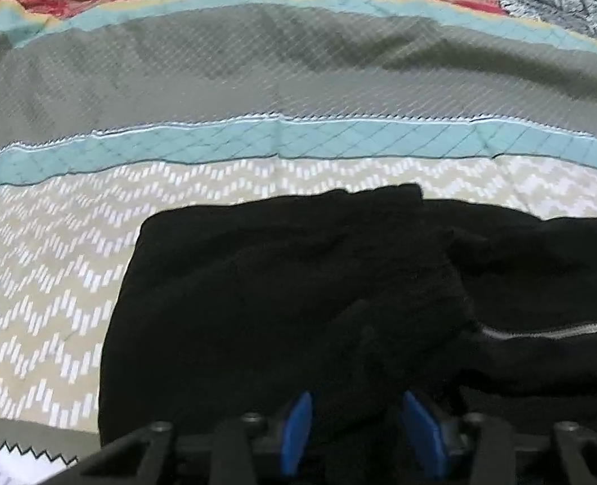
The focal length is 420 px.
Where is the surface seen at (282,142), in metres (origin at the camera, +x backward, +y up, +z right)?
(-0.431, 0.105, -0.018)

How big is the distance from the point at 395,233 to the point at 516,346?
9.1 centimetres

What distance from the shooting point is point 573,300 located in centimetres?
22.9

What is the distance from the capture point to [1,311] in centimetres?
26.0

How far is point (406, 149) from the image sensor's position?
1.376 ft

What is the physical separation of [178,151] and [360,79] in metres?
0.276

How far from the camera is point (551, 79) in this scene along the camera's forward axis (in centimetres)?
55.0

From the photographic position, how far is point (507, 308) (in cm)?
22.9

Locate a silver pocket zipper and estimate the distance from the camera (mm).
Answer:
[571,329], 210 mm

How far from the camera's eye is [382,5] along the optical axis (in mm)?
567

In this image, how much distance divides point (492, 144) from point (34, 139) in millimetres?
579

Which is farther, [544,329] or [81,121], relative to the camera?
[81,121]

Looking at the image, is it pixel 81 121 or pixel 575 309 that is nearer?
pixel 575 309

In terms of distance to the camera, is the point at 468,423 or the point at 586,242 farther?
the point at 586,242

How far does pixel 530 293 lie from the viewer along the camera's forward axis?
0.237m

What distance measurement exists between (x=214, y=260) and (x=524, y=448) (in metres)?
0.168

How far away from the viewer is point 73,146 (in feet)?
1.479

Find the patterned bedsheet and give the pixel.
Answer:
(15, 274)

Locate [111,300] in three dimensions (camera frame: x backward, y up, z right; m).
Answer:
(-0.269, -0.036, -0.131)
